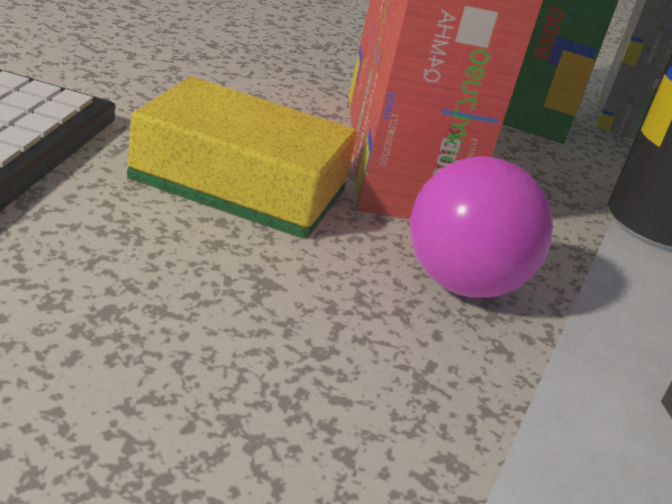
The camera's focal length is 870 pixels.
distance from camera to the ball at x=481, y=227 - 0.378 metres
distance from camera to the point at x=532, y=78 - 0.600 metres
distance from camera to the sponge at x=241, y=155 - 0.423 metres
distance from camera to the point at x=207, y=162 - 0.431 metres
distance from camera to the point at x=486, y=3 - 0.412 metres
distance from camera to the point at x=287, y=158 - 0.422 metres
nearer of the point at x=506, y=61 and the point at x=597, y=122 - The point at x=506, y=61
the point at x=142, y=313 depth (from camera) - 0.360 metres
